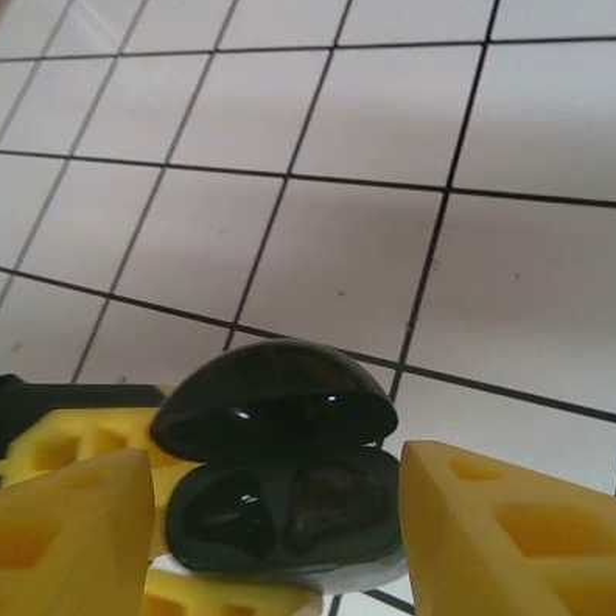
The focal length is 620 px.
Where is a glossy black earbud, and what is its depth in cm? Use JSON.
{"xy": [234, 503], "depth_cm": 11.4}
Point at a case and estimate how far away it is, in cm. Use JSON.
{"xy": [283, 511], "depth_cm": 10.8}
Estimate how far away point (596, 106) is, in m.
0.32
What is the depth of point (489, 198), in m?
0.32
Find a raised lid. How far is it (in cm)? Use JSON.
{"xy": [276, 409], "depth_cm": 11.1}
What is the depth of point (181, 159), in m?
0.43
